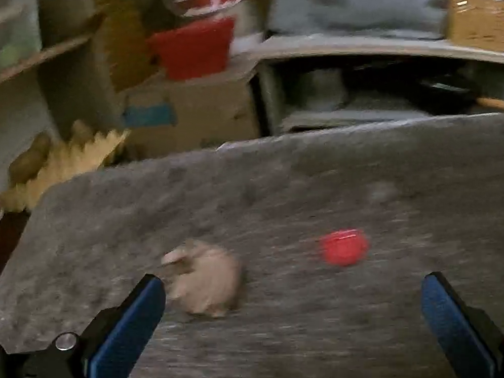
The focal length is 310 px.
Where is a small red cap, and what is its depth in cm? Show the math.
Position in the image: (342, 247)
Opposite edges: (341, 230), (348, 265)
Size in the image = sqrt((348 - 341)**2 + (265 - 230)**2) = 36 px
Actual size ~ 2.8 cm
Depth = focal length * actual size / size in the image = 310 * 2.8 / 36 = 24.1 cm
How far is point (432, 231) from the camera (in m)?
0.244
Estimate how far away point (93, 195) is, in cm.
33.5
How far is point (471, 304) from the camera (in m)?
0.181
